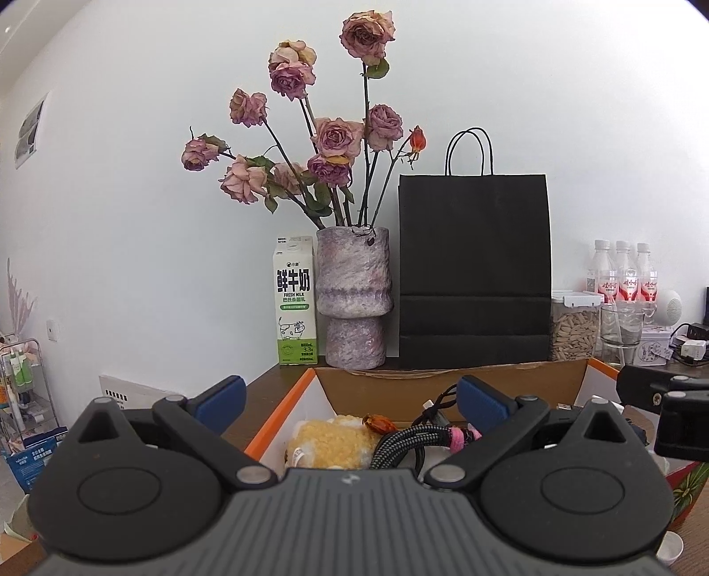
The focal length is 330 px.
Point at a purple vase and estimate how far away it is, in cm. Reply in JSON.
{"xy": [353, 286], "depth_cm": 53.6}
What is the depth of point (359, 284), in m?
0.54
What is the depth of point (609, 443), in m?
0.06
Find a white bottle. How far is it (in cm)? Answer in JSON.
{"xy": [601, 278], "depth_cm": 50.6}
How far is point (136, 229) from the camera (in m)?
0.78
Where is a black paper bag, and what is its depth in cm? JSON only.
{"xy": [473, 236], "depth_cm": 50.6}
